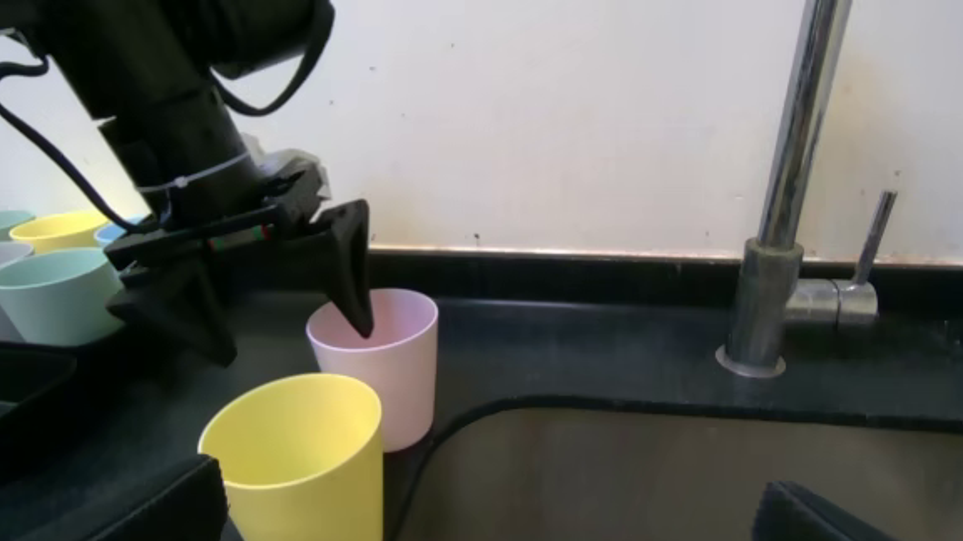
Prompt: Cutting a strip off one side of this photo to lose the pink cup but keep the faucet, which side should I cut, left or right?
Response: left

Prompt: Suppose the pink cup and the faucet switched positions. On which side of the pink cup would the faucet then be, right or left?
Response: left

